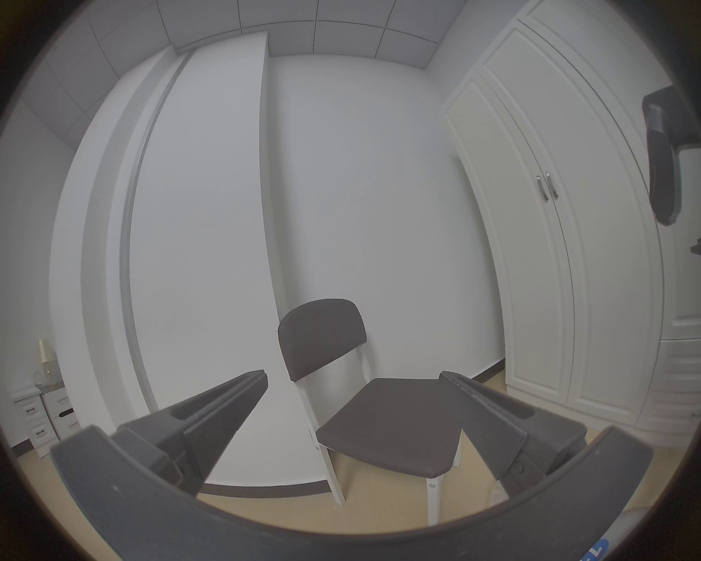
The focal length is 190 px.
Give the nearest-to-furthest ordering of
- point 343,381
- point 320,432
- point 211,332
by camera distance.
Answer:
point 320,432
point 211,332
point 343,381

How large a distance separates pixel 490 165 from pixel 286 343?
3.819ft

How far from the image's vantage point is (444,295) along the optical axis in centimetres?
100.4

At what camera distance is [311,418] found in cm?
47.2

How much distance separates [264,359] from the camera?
0.546m

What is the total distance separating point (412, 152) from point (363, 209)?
1.915 ft

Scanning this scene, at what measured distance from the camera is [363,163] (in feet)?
3.204

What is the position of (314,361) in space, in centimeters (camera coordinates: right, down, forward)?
(-10.5, 23.3, 52.2)

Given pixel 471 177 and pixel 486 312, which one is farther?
pixel 486 312

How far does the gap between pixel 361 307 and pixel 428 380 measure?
1.461ft

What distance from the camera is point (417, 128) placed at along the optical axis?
1.096 meters

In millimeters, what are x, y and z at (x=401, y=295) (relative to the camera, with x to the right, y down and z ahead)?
(266, 72, 954)

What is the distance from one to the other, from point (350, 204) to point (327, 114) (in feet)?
2.288

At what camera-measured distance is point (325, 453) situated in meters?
0.463

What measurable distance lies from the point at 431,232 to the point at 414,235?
118mm

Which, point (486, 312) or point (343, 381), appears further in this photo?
point (486, 312)

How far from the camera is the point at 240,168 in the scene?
0.575 metres

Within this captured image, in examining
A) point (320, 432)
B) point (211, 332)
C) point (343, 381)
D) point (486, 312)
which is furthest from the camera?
point (486, 312)

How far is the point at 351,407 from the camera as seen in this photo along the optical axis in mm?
550

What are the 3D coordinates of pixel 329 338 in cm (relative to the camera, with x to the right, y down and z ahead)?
(-6.9, 18.5, 60.0)

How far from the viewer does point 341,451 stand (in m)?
0.380

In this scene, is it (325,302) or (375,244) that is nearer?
(325,302)

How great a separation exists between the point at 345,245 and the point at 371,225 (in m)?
0.178
